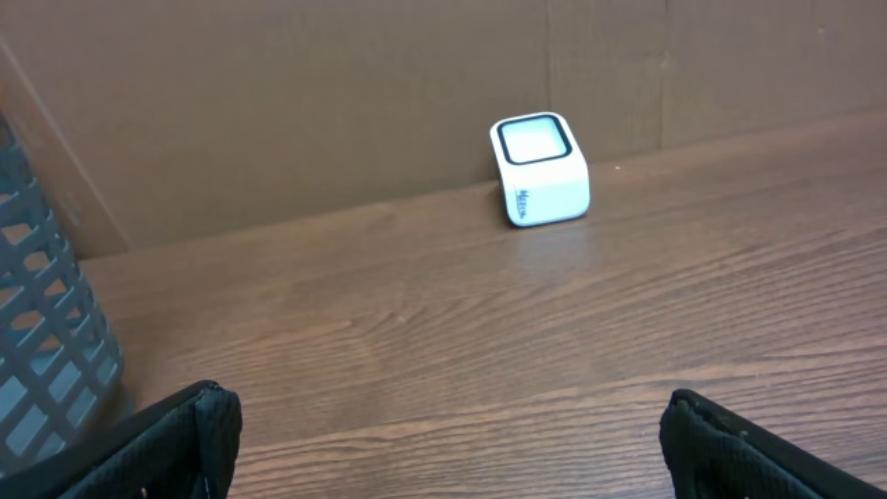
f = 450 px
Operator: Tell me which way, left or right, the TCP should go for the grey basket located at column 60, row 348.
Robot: I'd say left.
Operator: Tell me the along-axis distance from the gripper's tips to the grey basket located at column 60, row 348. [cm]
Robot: 15.5 cm forward.
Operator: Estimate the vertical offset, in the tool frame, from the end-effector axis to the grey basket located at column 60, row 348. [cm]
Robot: It's 10.8 cm down in the gripper's frame.
